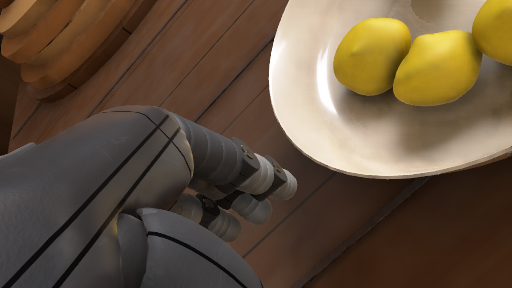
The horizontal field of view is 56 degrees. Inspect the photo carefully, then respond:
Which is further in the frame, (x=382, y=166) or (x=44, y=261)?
(x=382, y=166)

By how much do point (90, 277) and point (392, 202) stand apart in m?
0.262

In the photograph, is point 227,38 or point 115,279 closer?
point 115,279

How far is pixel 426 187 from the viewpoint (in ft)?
0.963

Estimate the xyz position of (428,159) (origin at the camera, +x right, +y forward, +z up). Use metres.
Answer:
(0.099, 0.280, -0.009)

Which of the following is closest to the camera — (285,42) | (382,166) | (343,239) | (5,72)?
(382,166)

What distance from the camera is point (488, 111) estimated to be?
280 mm

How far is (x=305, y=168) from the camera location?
14.69 inches

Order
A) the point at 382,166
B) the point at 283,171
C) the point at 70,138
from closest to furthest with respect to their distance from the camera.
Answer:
the point at 70,138 → the point at 283,171 → the point at 382,166

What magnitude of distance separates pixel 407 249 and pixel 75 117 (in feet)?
2.152

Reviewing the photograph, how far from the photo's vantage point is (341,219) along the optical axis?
327 mm

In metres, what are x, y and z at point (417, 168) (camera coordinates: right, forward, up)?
(0.091, 0.273, -0.014)

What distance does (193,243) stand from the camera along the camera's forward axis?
7.9 cm

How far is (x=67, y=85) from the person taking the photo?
2.826ft

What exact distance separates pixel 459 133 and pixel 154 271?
0.248m

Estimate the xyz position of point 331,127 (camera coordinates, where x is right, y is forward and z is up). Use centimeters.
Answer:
(5.3, 34.0, 1.2)

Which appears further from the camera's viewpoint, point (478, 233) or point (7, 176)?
point (478, 233)

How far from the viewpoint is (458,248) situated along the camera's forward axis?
0.263 metres

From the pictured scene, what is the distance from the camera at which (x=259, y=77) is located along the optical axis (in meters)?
0.474

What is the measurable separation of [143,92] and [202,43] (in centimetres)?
11.7

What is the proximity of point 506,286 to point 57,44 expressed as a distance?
79.9 cm

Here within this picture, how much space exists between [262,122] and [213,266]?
1.185ft

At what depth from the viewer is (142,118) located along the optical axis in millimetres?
105
